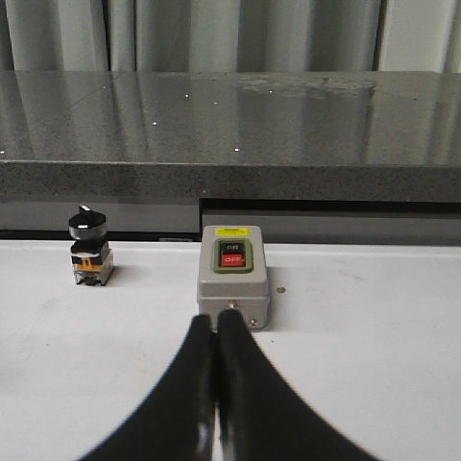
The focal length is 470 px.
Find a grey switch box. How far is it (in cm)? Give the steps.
Position in the image: (232, 279)
Edge pixels: (199, 277), (267, 277)
Apparent size = 267 − 199 = 68 px
True size ≈ 5.5 cm
Depth = focal length × true size / apparent size = 470 × 5.5 / 68 = 38.0 cm
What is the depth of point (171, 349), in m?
0.380
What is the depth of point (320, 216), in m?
0.520
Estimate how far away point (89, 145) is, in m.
0.552
